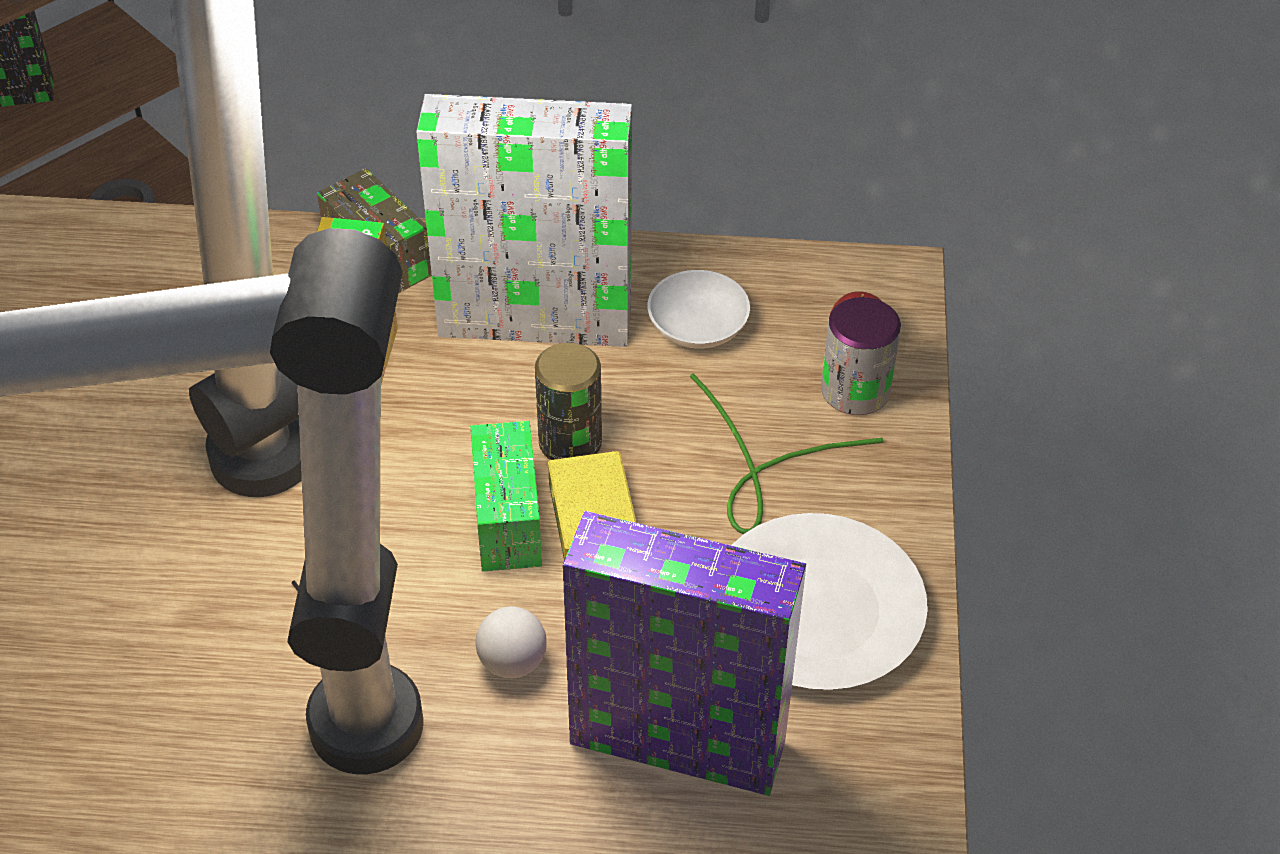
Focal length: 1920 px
If you measured from the camera, would the box seen at (680, 650) or the spot at (273, 113) be closer?
box seen at (680, 650)

depth from camera for the ball seen at (511, 642)
Answer in feet. Just the number.
5.8

How far from the camera would you say the plate seen at (846, 597) is in feet? Just the number.
6.2

